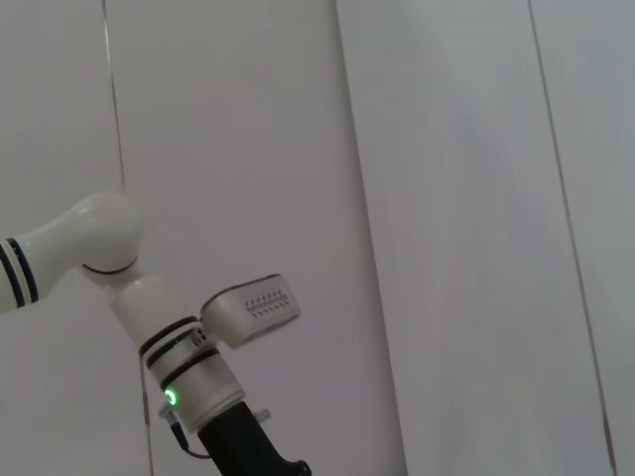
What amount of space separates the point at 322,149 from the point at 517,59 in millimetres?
374

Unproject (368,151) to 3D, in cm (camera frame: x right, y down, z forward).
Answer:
(6.4, -12.8, 86.3)

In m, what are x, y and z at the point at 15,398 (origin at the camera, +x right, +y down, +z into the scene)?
(-0.391, 0.201, 0.768)

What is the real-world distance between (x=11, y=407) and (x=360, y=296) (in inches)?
19.67

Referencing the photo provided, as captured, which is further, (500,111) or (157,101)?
(157,101)

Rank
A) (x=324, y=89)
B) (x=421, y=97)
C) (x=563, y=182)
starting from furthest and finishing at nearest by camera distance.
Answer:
1. (x=324, y=89)
2. (x=421, y=97)
3. (x=563, y=182)

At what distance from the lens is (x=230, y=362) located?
2.834 ft

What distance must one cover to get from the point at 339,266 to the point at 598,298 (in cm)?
42.4

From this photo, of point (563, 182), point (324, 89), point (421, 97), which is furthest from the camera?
point (324, 89)

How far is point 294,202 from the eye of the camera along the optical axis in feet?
2.993

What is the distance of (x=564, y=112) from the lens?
579mm

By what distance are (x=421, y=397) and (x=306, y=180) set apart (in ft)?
1.181

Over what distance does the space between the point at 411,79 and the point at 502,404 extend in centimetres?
41.3

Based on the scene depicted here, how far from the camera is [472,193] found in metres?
0.702

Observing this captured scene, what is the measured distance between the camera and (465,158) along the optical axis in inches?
27.67

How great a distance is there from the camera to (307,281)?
912mm

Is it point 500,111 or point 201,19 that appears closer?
point 500,111

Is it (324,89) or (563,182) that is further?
(324,89)

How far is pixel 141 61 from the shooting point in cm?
85.7

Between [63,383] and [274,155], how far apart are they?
428 mm

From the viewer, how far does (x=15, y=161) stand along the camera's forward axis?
2.587ft

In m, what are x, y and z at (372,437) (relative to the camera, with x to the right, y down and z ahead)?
(0.074, 0.305, 0.930)

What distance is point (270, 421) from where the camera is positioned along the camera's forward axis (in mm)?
875
